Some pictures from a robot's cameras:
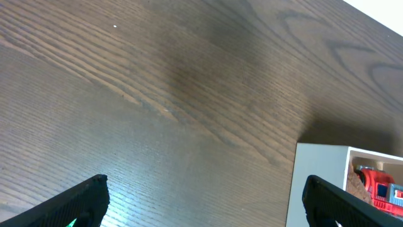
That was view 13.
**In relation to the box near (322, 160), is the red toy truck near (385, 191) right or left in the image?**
right

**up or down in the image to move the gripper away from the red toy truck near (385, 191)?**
up

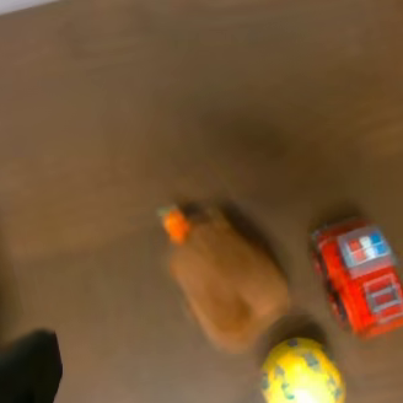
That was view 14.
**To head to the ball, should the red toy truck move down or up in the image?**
down

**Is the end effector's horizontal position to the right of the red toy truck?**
no

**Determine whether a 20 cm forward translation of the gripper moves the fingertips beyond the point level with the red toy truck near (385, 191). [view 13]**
yes

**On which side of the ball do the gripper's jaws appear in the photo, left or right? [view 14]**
left

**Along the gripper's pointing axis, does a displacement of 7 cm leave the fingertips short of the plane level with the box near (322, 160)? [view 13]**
yes

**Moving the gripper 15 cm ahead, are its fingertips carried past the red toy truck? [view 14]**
no

